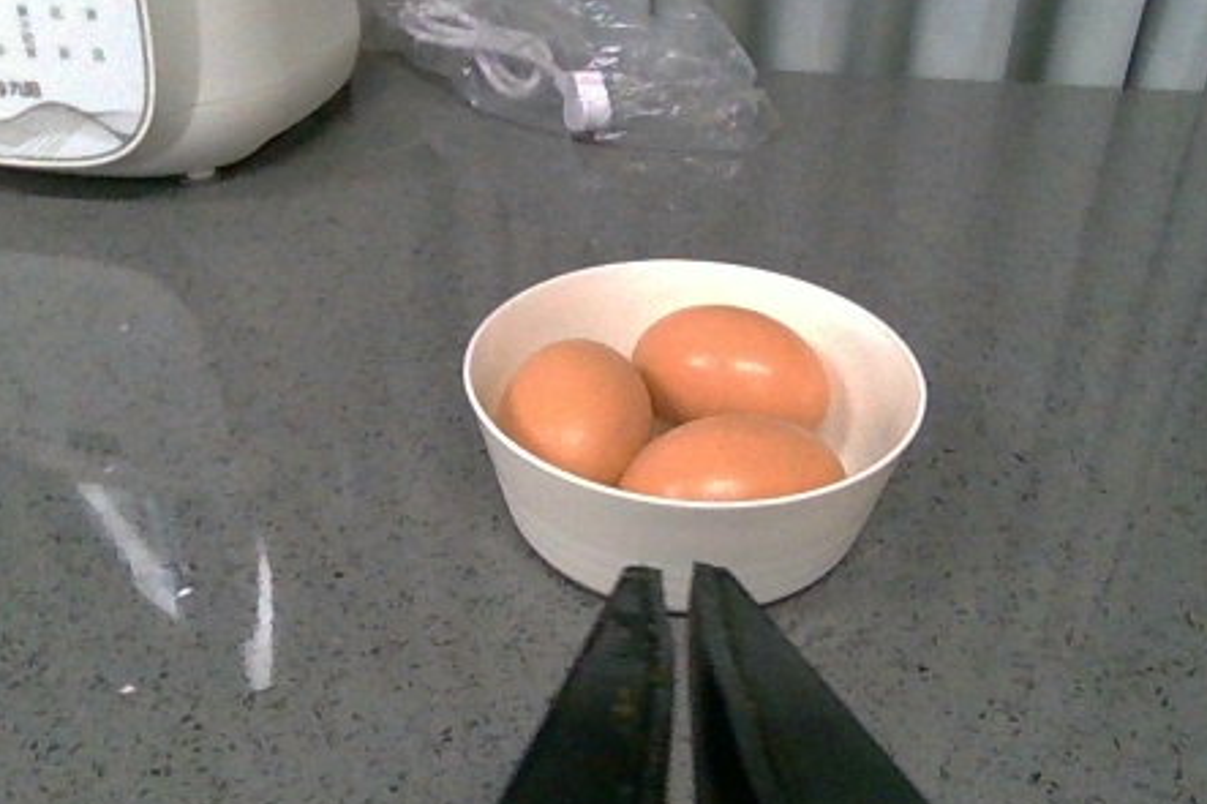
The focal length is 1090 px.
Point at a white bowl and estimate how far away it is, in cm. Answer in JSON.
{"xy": [589, 530], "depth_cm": 25.3}
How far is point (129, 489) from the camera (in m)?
0.314
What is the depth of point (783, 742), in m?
0.075
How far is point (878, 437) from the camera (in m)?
0.288
